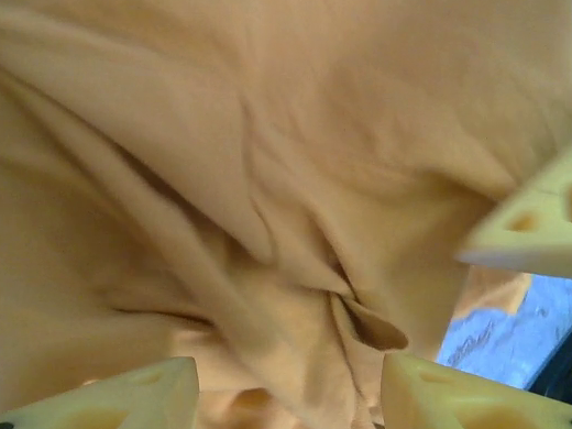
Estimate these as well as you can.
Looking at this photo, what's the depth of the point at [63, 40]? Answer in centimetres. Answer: Maybe 8.5 centimetres.
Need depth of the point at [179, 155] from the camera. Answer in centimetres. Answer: 9.4 centimetres from the camera.
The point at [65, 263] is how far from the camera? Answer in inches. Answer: It's roughly 3.8 inches from the lens.
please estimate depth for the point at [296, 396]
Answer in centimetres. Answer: Maybe 11.1 centimetres.
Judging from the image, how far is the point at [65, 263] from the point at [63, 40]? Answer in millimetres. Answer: I'd say 47 millimetres.
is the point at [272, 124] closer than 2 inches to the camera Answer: no
